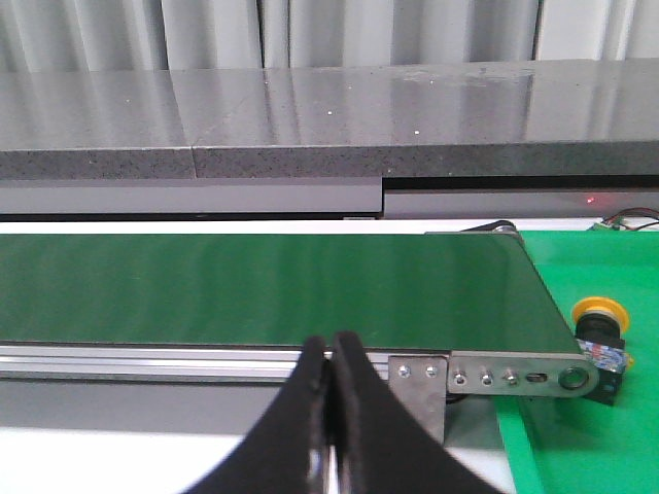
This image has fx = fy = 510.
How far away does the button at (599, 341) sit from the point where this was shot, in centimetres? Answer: 35.2 centimetres.
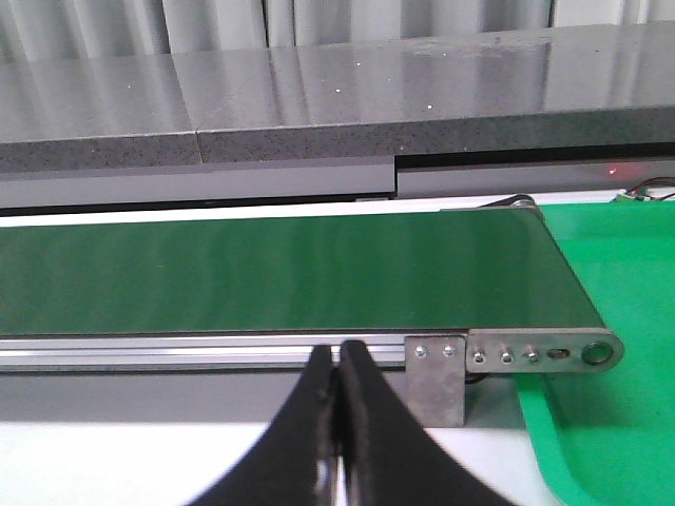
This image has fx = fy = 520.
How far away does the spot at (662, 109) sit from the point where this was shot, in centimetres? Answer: 52.8 centimetres.
